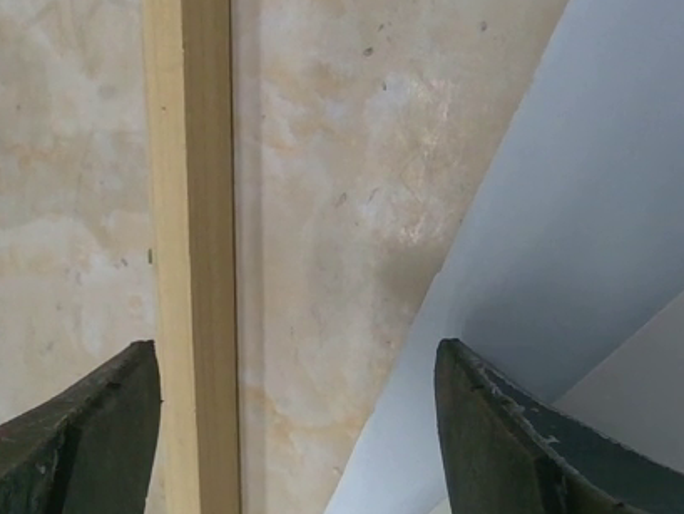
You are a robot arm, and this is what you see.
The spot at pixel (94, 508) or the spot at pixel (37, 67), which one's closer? the spot at pixel (94, 508)
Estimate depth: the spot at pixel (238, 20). 173mm
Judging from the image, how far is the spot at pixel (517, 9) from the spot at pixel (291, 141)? 61mm
